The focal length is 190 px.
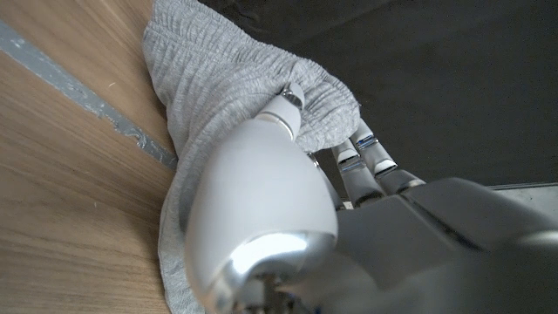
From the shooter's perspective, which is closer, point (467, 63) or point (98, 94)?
point (98, 94)

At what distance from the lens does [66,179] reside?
0.546ft

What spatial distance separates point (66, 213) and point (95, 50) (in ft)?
0.49

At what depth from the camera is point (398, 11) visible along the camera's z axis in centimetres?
30.5

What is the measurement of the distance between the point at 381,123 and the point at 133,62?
499 millimetres

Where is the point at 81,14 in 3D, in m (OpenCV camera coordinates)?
(-0.195, -0.137, 0.190)

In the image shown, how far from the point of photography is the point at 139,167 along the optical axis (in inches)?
8.72

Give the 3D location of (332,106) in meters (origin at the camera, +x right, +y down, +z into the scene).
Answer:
(0.034, -0.035, 0.122)

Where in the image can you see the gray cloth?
[218,96]

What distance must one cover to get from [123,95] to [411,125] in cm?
56.4

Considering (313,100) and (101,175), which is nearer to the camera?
(313,100)

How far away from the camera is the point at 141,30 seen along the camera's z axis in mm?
244

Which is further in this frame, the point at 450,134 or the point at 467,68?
the point at 450,134

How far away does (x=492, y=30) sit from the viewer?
30.8cm

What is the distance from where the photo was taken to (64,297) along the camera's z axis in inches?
6.17

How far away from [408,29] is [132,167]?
446 millimetres

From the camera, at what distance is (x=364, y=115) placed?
471 millimetres

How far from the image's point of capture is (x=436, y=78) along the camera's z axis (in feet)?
1.25
